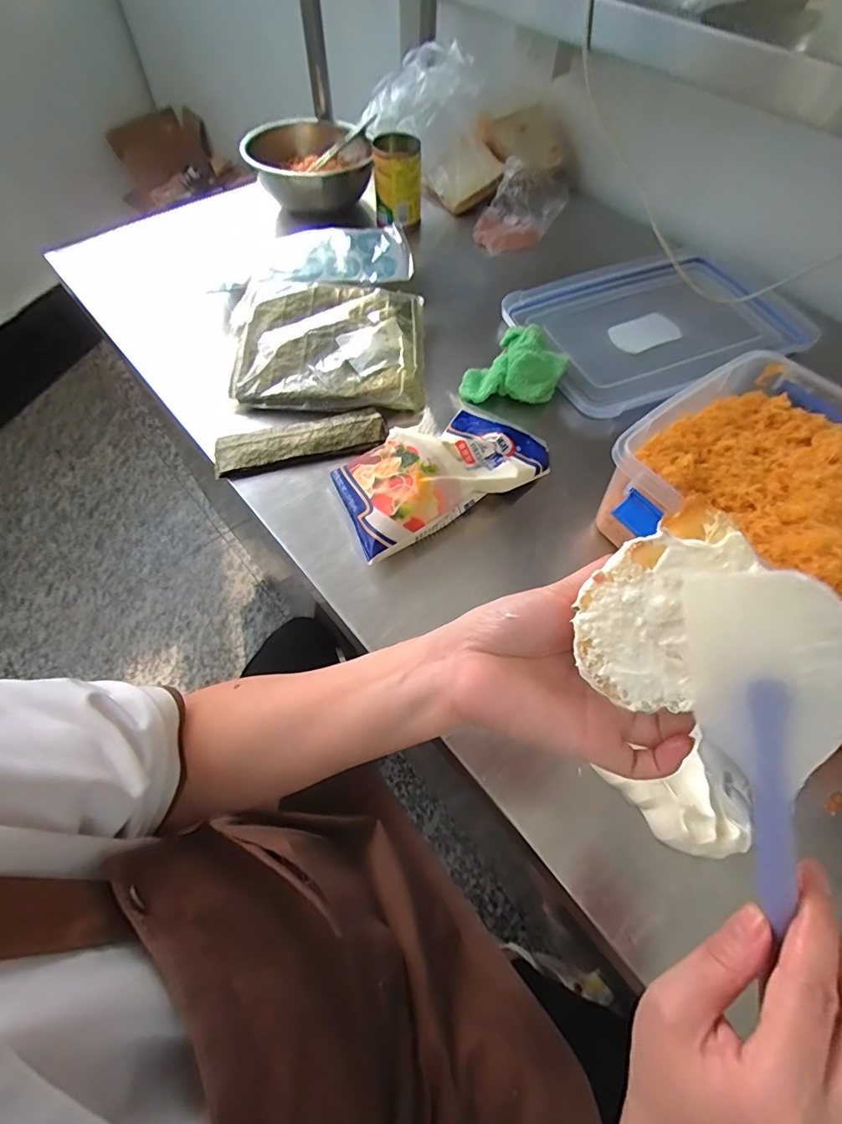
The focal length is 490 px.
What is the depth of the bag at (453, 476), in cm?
50.3
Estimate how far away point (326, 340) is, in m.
0.595
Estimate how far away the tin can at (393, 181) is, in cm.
76.7
